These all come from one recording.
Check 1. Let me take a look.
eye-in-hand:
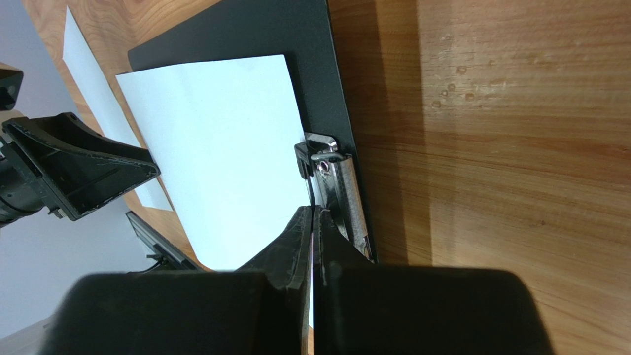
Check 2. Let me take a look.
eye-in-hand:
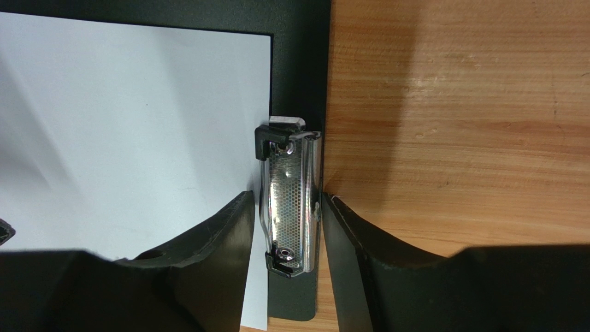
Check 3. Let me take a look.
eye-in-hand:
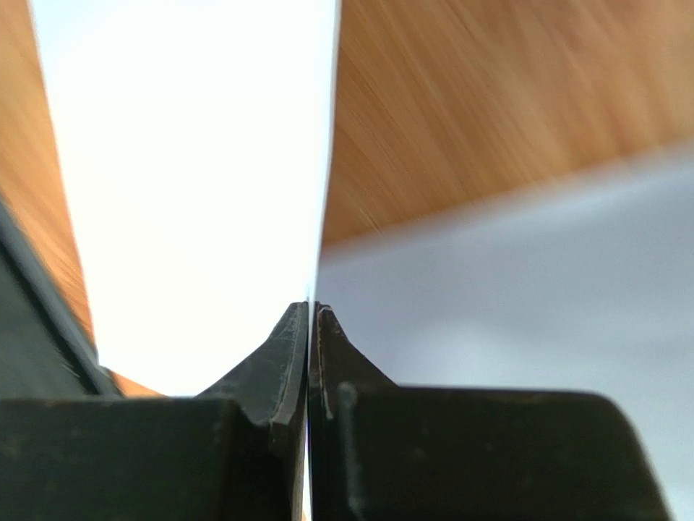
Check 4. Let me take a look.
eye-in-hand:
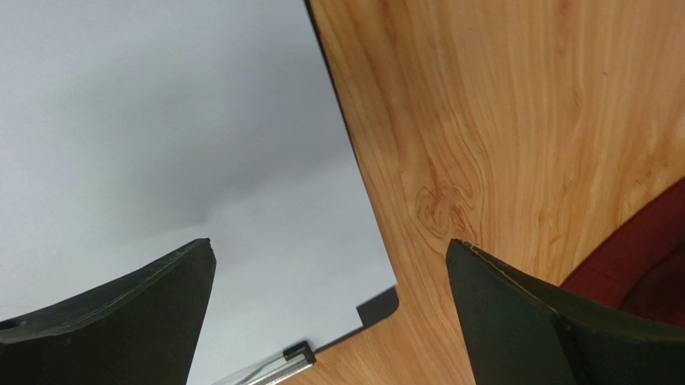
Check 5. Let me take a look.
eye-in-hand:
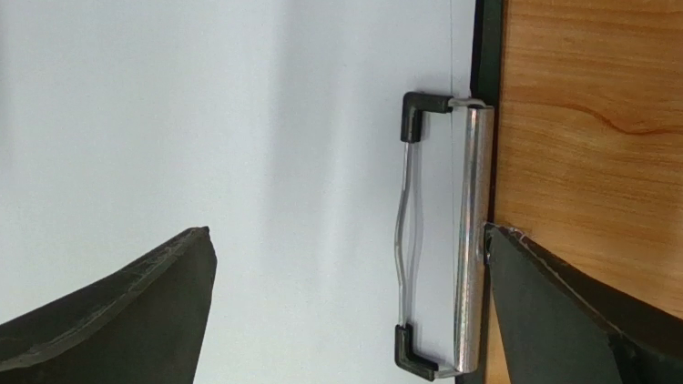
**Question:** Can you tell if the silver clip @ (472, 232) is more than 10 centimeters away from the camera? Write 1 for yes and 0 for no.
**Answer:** 1

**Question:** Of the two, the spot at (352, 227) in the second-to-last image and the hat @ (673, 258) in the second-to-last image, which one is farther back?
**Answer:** the hat @ (673, 258) in the second-to-last image

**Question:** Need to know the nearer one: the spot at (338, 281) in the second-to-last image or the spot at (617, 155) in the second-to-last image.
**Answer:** the spot at (338, 281) in the second-to-last image

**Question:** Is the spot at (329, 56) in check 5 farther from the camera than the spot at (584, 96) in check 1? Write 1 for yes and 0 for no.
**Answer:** 1

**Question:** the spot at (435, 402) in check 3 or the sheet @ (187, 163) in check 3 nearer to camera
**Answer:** the spot at (435, 402) in check 3

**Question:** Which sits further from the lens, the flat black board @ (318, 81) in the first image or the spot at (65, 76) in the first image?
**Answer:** the spot at (65, 76) in the first image

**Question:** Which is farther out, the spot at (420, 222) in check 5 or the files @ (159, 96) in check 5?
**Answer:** the files @ (159, 96) in check 5

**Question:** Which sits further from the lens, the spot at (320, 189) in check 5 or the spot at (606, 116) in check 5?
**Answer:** the spot at (320, 189) in check 5

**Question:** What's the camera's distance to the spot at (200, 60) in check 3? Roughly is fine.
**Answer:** ~16 centimeters

